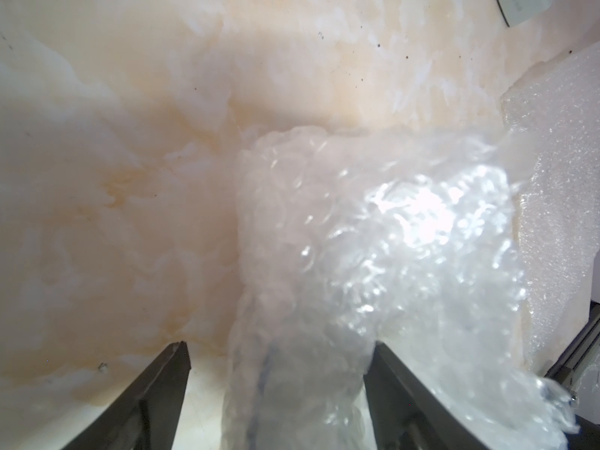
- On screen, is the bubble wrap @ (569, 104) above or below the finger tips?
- In the picture, the bubble wrap @ (569, 104) is above the finger tips.
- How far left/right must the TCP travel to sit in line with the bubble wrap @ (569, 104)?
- Close to 0.347 m right.
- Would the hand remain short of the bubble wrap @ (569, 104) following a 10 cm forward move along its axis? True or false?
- True.
